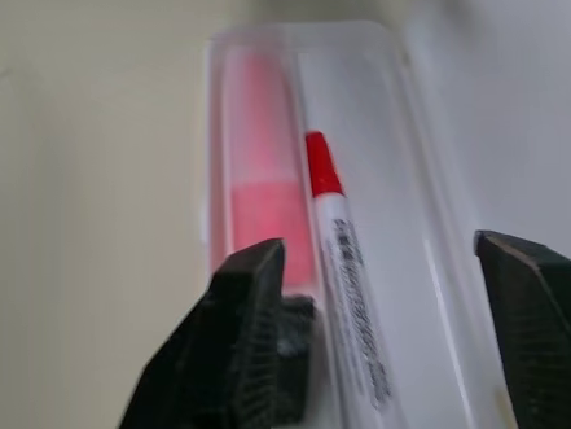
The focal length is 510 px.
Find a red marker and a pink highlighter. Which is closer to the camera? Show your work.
Red marker: pixel (367, 373), depth ≈ 15.8 cm
Pink highlighter: pixel (266, 201), depth ≈ 18.4 cm
Comparison: 15.8 < 18.4
Answer: red marker
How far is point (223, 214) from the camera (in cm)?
18.7
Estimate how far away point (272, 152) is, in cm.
19.5
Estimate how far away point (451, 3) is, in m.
0.211
